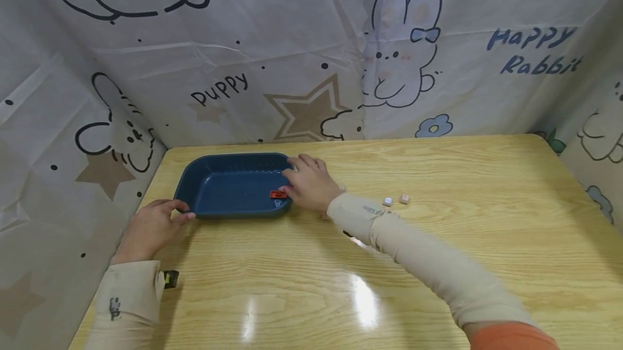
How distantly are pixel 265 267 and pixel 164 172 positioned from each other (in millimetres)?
390

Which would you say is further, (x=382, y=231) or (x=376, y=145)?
(x=376, y=145)

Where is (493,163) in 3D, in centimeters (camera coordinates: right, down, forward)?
(42.9, -3.1, 58.7)

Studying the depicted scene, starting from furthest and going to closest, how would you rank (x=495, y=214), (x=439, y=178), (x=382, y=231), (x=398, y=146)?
(x=398, y=146) → (x=439, y=178) → (x=495, y=214) → (x=382, y=231)

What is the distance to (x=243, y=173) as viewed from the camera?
622 millimetres

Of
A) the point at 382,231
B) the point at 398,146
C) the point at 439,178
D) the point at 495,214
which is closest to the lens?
the point at 382,231

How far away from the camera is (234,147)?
2.094 feet

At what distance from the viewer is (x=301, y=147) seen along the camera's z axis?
0.649 meters

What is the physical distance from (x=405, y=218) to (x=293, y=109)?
36.8 cm

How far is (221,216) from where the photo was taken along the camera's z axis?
0.529 meters

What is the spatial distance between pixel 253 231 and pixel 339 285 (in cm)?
20.8

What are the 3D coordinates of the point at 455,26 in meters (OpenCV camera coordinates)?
(0.251, -0.300, 0.439)

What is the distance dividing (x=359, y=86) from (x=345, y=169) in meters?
0.212

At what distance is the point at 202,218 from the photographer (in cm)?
52.9

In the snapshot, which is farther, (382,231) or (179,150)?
(179,150)

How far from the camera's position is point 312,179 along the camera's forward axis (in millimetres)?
408

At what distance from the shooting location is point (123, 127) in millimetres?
543

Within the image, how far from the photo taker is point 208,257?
0.477 m

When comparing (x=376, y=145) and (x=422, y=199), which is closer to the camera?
(x=422, y=199)

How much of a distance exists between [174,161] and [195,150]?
63 millimetres

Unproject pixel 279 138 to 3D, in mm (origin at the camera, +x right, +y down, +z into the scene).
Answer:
(-101, -108, 645)

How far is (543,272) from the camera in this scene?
440mm

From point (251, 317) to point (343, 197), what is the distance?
28.1cm
